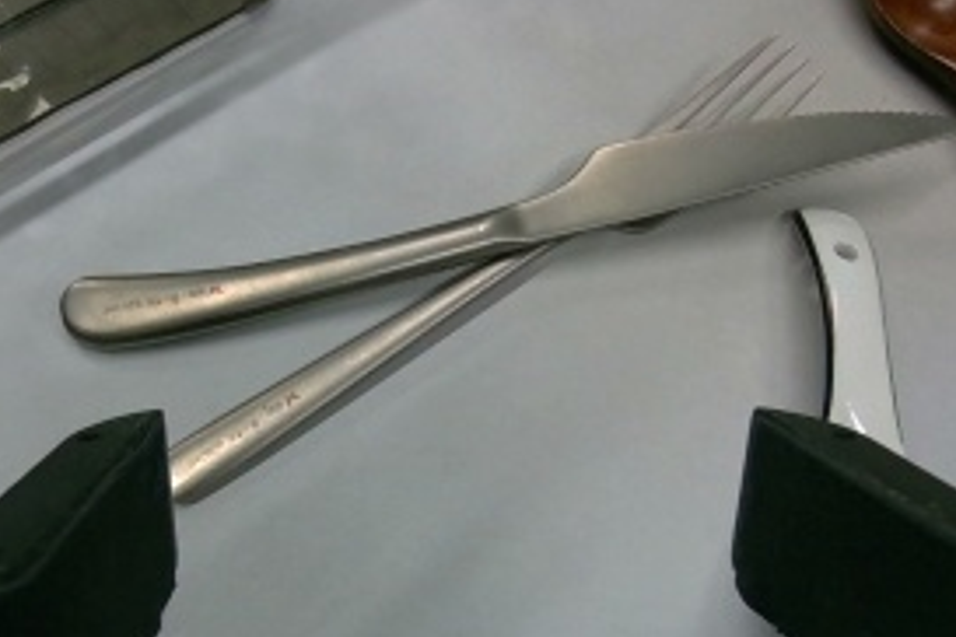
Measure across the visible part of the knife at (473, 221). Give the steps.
Real size: about 21.7 cm
Endpoints: (68, 323), (907, 112)
Size in pixels = sqrt((907 - 68)^2 + (323 - 112)^2) = 865 px
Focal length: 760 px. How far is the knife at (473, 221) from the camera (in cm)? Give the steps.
Distance from the camera = focal length * real size / size in pixels = 760 * 21.7 / 865 = 19.1 cm
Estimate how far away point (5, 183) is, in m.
0.20
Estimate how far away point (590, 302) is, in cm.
19.5
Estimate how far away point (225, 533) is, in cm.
17.1
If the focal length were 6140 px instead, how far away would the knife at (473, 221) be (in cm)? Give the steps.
Distance from the camera = focal length * real size / size in pixels = 6140 * 21.7 / 865 = 154.0 cm
